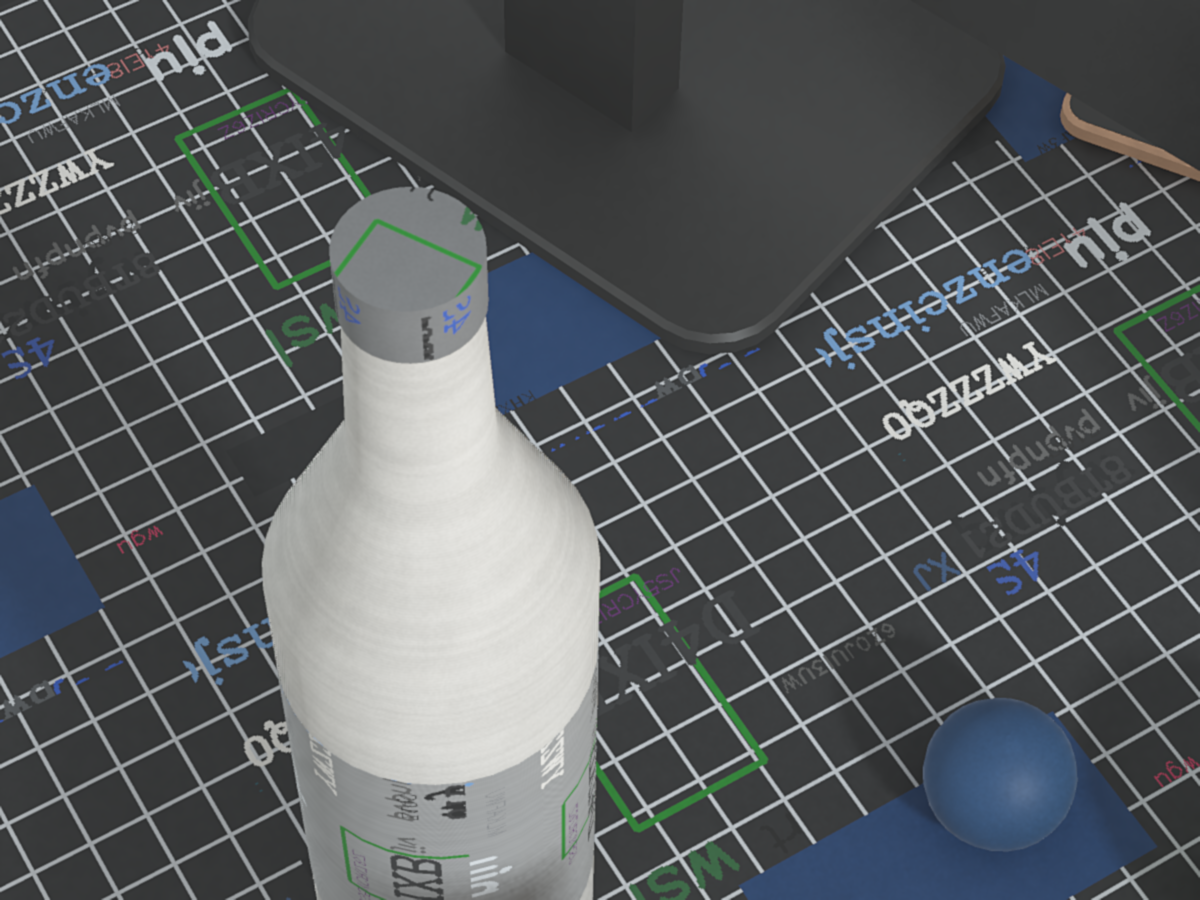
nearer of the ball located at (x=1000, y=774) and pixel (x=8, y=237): The ball located at (x=1000, y=774)
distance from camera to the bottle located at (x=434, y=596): 598 mm
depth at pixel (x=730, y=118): 936 mm
